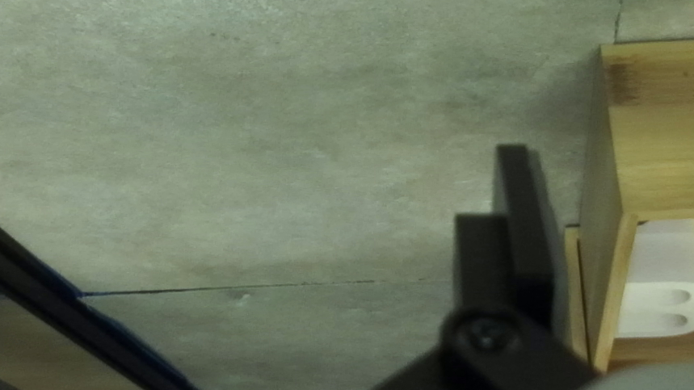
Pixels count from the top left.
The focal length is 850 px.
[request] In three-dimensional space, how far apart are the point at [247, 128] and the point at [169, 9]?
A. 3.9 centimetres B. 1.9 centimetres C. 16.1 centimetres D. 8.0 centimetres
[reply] D.
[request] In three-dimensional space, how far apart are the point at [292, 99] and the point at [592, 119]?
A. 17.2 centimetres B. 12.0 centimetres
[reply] B.
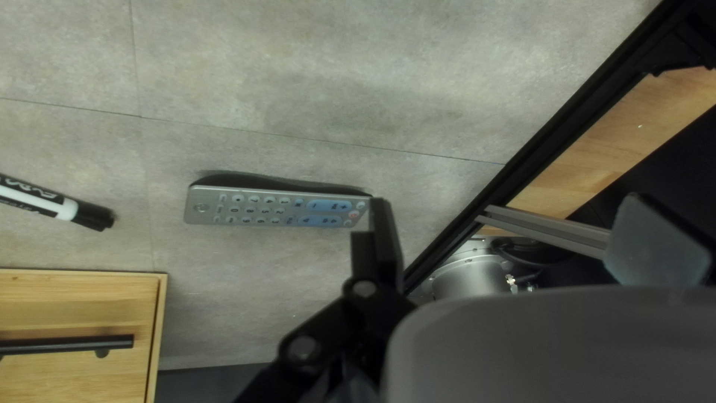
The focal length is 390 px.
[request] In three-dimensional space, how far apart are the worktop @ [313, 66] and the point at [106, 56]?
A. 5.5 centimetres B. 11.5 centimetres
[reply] B.
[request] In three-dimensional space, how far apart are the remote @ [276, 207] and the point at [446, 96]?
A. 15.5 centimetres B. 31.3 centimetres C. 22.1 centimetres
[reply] A.
